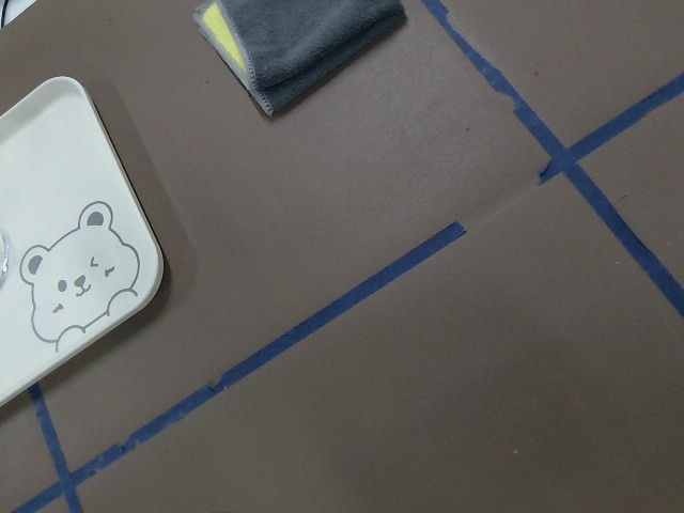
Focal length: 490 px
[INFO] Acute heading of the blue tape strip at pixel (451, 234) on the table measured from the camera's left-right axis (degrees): 31 deg
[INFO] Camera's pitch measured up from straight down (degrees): 20 deg
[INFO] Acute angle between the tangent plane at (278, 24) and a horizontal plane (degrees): 9 deg
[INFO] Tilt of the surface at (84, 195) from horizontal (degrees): 0 deg
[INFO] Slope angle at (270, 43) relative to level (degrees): 24 deg
